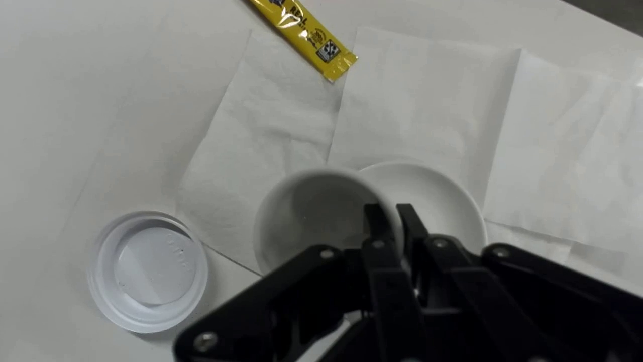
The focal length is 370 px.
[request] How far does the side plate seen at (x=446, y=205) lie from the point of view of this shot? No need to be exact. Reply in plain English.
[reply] Looks like 11in.
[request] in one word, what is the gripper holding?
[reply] cup
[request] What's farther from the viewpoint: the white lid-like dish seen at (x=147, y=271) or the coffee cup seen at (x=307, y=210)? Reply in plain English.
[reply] The white lid-like dish is farther.
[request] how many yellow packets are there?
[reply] there is one yellow packet.
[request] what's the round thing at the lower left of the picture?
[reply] a white plastic lid-like dish
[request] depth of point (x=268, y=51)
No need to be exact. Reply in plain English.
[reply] Somewhere near 11in.
